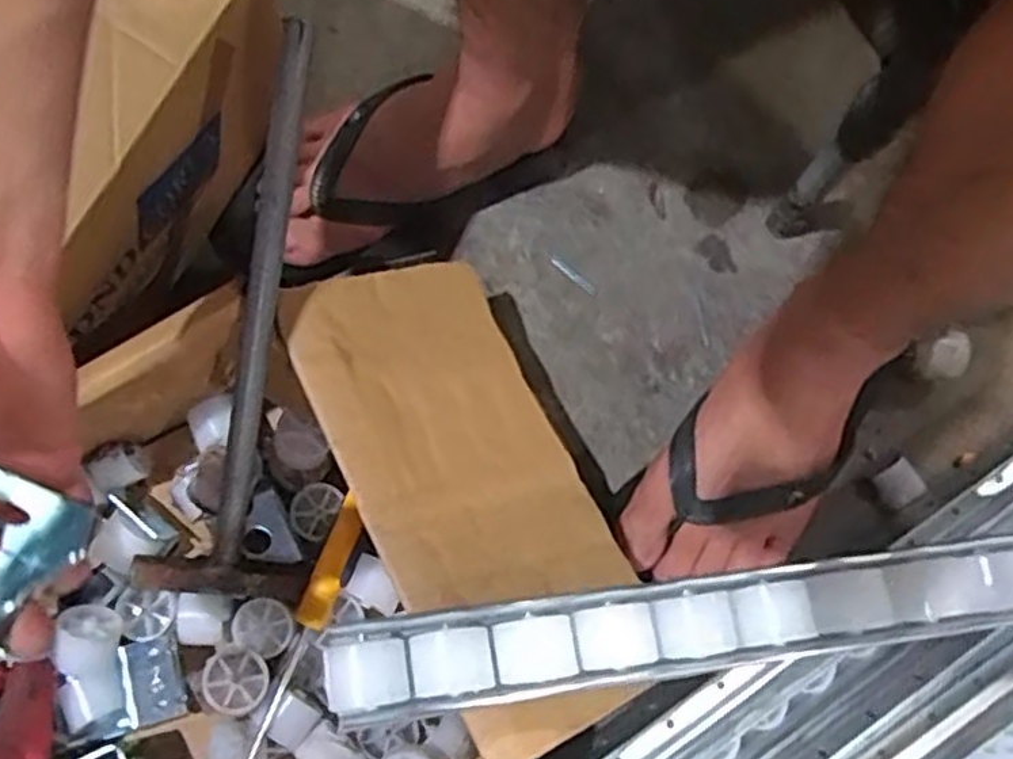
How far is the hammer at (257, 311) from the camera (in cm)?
43.7
